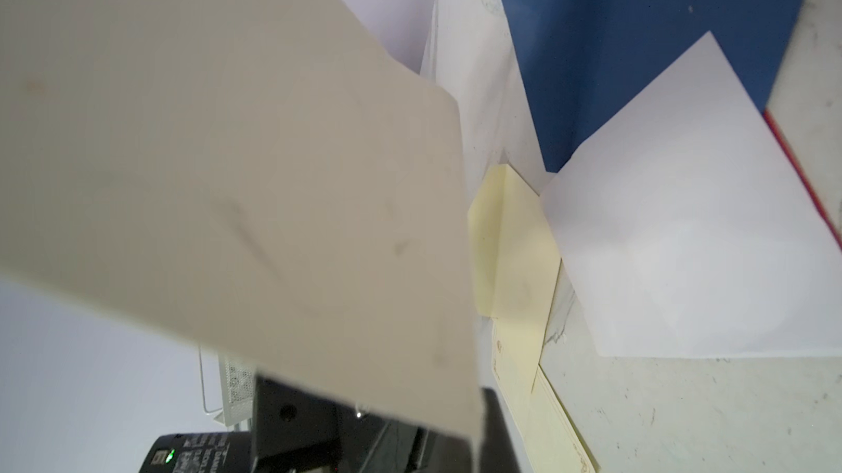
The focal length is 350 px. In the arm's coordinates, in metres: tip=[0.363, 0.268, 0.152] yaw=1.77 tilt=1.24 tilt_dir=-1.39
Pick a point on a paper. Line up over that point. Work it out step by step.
Paper: at (707, 265)
Where the gripper would land: (802, 299)
Offset right in the image ≈ -0.038 m
Offset up in the image ≈ -0.010 m (measured parallel to the ground, though from here the point appears above the landing spot)
Image right, in the arm's axes = (cos(yaw), sin(yaw)) = (cos(1.77), sin(1.77)) = (-0.198, 0.980)
Image up, in the arm's axes = (-sin(yaw), cos(yaw)) = (-0.980, -0.198)
Move = offset right · image right + offset up · image up = -0.038 · (-0.198, 0.980) + (-0.010) · (-0.980, -0.198) = (0.017, -0.035) m
New position = tip + move = (0.363, 0.268) + (0.017, -0.035) = (0.380, 0.233) m
Distance to move = √(0.017² + (-0.035)²) = 0.039 m
Lined up to begin with (within 0.02 m)? 0.039 ≥ 0.02, so no
